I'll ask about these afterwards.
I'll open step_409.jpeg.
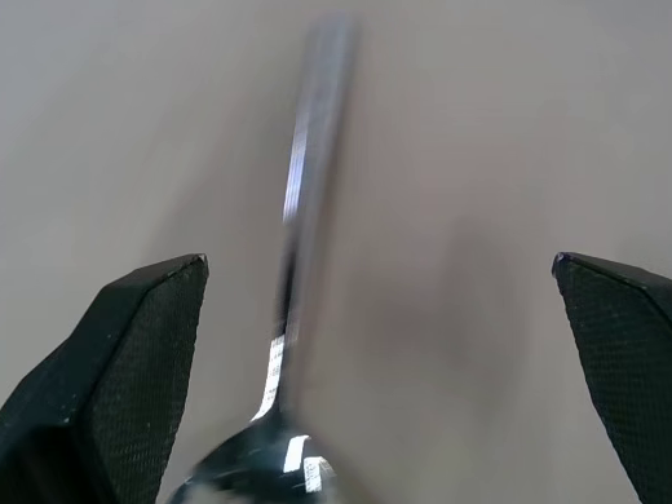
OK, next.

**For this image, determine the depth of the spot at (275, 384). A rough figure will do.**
Approx. 12 centimeters.

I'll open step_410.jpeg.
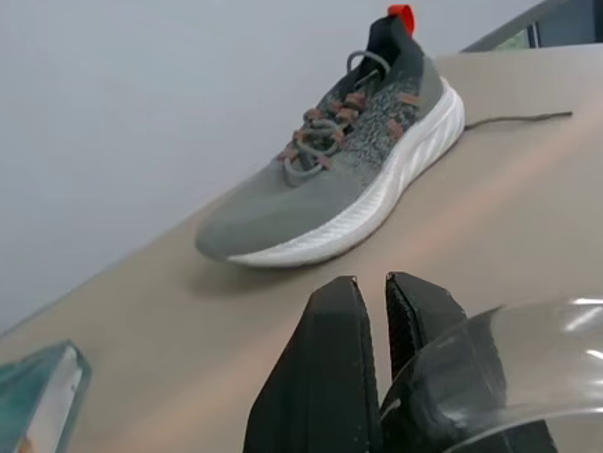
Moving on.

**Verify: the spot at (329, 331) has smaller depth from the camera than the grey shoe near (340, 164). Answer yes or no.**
Yes.

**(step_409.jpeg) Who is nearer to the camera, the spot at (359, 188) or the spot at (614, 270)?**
The spot at (614, 270).

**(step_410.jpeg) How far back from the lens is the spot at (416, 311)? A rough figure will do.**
Approx. 8 centimeters.

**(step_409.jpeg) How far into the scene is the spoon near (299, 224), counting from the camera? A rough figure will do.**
Approx. 14 centimeters.

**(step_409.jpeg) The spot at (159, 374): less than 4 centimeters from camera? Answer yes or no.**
No.

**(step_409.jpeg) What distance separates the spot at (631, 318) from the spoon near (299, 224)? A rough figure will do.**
Approx. 8 centimeters.

